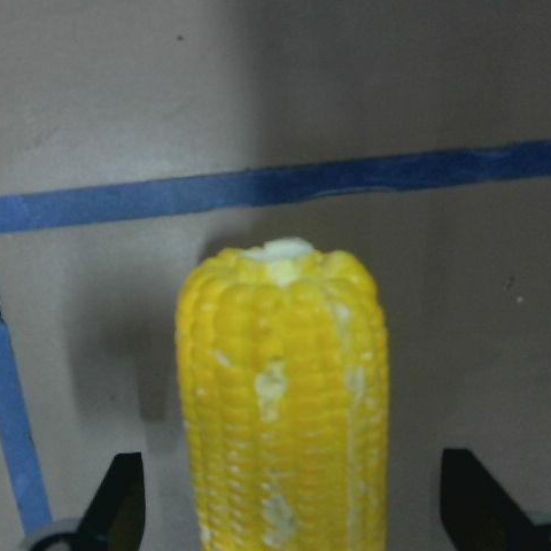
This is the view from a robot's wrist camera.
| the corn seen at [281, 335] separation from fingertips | 0.07 metres |
